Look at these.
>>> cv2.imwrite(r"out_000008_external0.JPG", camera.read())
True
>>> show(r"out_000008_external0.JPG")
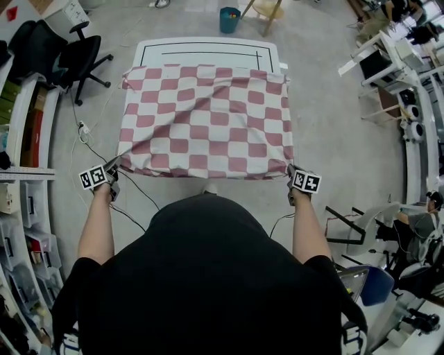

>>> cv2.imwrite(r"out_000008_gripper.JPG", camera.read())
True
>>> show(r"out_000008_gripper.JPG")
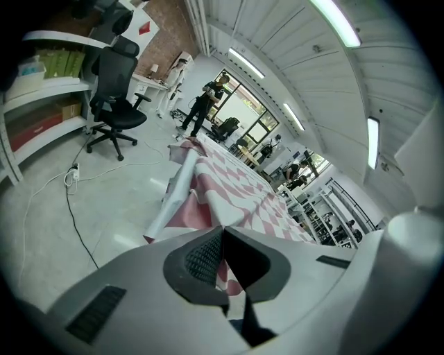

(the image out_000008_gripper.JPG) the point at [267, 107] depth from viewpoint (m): 4.57
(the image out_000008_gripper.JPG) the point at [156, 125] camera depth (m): 2.11
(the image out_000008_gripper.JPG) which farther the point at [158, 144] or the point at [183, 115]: point at [183, 115]
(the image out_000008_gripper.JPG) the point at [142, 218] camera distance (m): 0.84
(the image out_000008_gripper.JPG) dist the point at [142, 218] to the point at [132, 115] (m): 1.16
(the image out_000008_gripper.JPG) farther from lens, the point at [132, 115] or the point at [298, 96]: point at [298, 96]
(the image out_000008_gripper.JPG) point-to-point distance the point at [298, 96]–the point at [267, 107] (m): 2.50
